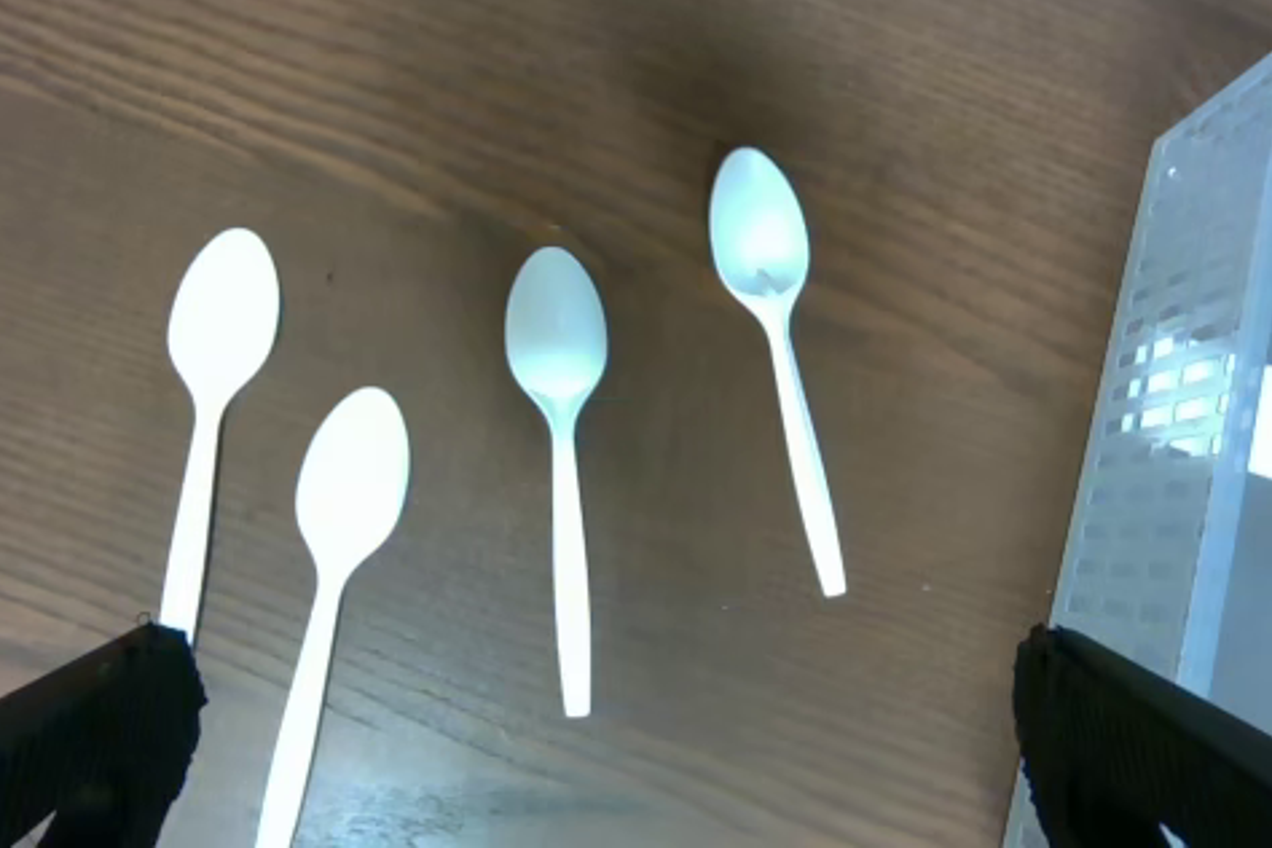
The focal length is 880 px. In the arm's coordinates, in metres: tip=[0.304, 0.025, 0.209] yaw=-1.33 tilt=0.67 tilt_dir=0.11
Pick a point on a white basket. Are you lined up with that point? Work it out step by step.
White basket: at (1254, 562)
Where the gripper would land, going straight down: (527, 589)
Offset right in the picture ≈ 0.276 m
Offset up in the picture ≈ 0.013 m
Picture right, in the arm's axes = (cos(yaw), sin(yaw)) = (cos(-1.33), sin(-1.33)) = (0.238, -0.971)
Picture up, in the arm's axes = (-sin(yaw), cos(yaw)) = (0.971, 0.238)
Move = offset right × picture right + offset up × picture up = 0.276 × (0.238, -0.971) + 0.013 × (0.971, 0.238) = (0.078, -0.265) m
Target = tip + move = (0.304, 0.025) + (0.078, -0.265) = (0.382, -0.240) m
Length of the move = √(0.078² + (-0.265)²) = 0.276 m
Lined up (within 0.02 m)? 0.276 ≥ 0.02, so no
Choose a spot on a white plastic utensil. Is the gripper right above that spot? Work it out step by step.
White plastic utensil: at (556, 328)
Where the gripper would land, going straight down: (527, 589)
Offset right in the picture ≈ 0.008 m
Offset up in the picture ≈ 0.094 m
Picture right, in the arm's axes = (cos(yaw), sin(yaw)) = (cos(-1.33), sin(-1.33)) = (0.238, -0.971)
Picture up, in the arm's axes = (-sin(yaw), cos(yaw)) = (0.971, 0.238)
Move = offset right × picture right + offset up × picture up = 0.008 × (0.238, -0.971) + 0.094 × (0.971, 0.238) = (0.093, 0.015) m
Target = tip + move = (0.304, 0.025) + (0.093, 0.015) = (0.397, 0.040) m
Length of the move = √(0.093² + 0.015²) = 0.094 m
Lined up (within 0.02 m)? 0.094 ≥ 0.02, so no
